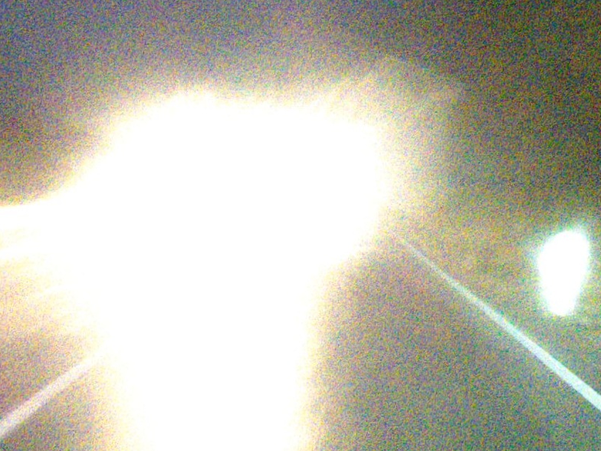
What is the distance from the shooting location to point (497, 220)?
34053 mm

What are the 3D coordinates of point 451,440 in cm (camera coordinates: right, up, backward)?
(87, -118, -714)

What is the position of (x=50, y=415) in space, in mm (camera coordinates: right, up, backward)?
(-1553, -1123, -7892)

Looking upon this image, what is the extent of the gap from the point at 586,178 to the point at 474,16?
18.1ft

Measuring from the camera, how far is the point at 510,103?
41.6 metres

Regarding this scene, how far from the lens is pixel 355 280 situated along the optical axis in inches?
692

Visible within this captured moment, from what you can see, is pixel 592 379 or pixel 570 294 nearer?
pixel 592 379

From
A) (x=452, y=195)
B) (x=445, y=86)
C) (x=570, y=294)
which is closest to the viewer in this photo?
(x=570, y=294)

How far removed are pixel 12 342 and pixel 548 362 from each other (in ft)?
15.6

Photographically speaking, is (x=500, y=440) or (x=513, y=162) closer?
(x=500, y=440)

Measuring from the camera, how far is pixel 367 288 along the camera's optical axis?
16.4m

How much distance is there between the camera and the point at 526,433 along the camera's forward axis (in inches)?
288

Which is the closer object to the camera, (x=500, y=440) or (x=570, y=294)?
(x=500, y=440)

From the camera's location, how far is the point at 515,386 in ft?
29.2

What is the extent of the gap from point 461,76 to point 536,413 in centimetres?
4460

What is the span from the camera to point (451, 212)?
42855 millimetres

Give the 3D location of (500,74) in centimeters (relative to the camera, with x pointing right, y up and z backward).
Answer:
(684, 491, -4180)

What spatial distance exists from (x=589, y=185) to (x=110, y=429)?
81.8 ft

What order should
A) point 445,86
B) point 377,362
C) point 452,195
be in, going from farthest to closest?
point 445,86 > point 452,195 > point 377,362

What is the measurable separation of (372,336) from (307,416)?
3766 mm

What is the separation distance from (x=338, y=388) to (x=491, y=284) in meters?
8.78

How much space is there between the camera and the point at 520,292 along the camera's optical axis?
51.5 ft

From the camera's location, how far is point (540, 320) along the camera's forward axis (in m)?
13.5
